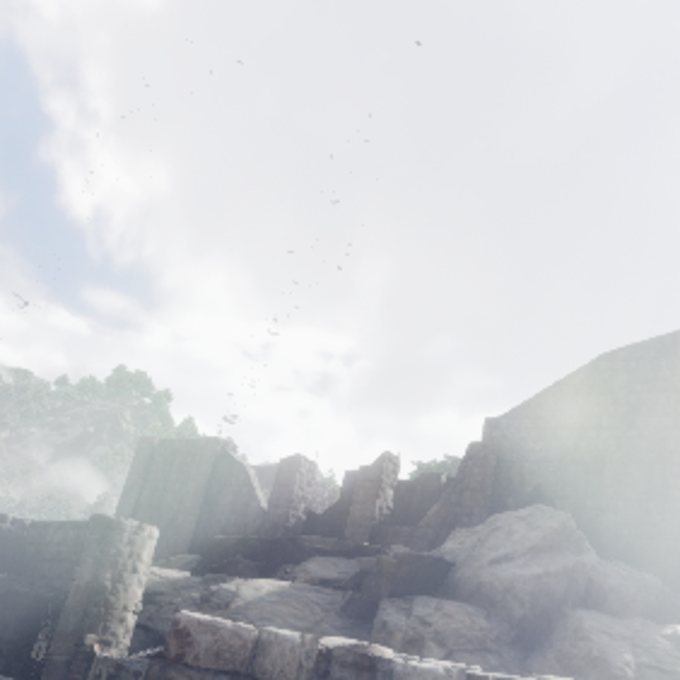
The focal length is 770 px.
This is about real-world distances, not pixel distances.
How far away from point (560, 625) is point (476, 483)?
11205mm

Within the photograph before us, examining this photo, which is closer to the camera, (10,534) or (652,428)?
(10,534)

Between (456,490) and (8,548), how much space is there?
52.1ft

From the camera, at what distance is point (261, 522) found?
1429 inches

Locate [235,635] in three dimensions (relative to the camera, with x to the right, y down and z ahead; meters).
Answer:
(-0.78, 2.34, 6.03)

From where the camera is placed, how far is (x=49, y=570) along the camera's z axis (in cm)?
2318

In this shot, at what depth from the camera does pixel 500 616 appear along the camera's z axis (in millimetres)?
20345

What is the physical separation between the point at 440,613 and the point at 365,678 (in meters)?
14.4

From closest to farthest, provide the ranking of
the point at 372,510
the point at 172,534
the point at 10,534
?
the point at 10,534 → the point at 372,510 → the point at 172,534

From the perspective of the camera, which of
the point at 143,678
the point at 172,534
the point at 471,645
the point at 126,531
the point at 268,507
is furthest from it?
the point at 172,534

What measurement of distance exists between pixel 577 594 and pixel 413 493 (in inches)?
708

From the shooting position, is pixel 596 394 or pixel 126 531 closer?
pixel 126 531

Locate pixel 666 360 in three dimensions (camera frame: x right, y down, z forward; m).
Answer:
(12.73, 0.95, 28.25)

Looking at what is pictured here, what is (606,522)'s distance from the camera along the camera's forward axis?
26.8 metres

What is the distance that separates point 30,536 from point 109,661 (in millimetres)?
20516

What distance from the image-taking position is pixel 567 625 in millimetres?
18844

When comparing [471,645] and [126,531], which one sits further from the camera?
[126,531]

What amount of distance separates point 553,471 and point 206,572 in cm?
1348

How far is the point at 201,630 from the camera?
6003 mm

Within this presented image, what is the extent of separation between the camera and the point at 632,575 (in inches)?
836

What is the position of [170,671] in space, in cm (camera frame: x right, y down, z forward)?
(-123, 254, 588)

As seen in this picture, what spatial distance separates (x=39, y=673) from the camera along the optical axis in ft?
70.6

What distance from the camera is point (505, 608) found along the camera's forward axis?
803 inches
